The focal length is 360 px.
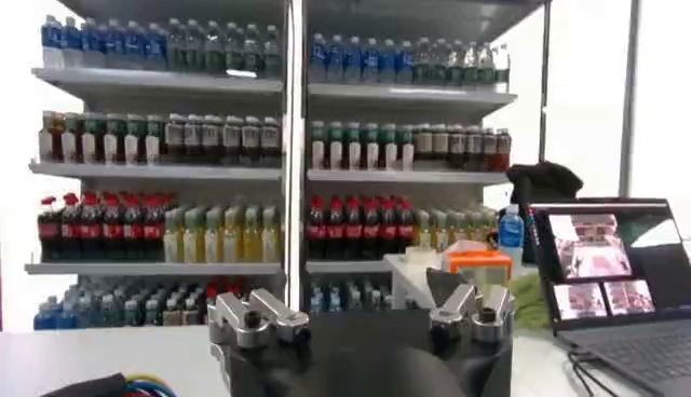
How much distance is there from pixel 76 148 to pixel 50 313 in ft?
2.00

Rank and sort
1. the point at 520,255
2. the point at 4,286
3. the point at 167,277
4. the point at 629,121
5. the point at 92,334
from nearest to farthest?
1. the point at 92,334
2. the point at 520,255
3. the point at 4,286
4. the point at 167,277
5. the point at 629,121

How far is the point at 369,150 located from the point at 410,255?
0.49 metres

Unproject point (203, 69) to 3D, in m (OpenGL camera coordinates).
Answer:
(-0.572, 0.531, -1.390)

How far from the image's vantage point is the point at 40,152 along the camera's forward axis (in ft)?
4.23

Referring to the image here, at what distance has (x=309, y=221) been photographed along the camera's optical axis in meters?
1.38

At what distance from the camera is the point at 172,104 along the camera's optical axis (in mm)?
1548

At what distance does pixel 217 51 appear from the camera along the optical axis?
136.5 centimetres

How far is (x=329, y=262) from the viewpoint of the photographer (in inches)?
53.49

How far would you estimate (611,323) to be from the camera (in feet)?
2.05

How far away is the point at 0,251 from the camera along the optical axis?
1178 mm

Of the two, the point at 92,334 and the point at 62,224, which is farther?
the point at 62,224

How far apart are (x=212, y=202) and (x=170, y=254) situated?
389 millimetres

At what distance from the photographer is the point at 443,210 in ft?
4.99

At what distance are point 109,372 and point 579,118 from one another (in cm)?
250.7

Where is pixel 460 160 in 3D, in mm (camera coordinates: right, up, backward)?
(465, 190, -1501)

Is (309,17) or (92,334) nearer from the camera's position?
(92,334)

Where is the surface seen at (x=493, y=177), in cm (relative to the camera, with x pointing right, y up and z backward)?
(59.2, 11.5, -146.3)

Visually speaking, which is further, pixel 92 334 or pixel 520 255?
pixel 520 255

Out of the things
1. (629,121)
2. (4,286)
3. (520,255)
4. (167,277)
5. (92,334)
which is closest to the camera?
(92,334)

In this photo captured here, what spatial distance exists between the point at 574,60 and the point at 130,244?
2.50m

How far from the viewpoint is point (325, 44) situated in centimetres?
139.8

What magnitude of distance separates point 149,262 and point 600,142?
2509mm
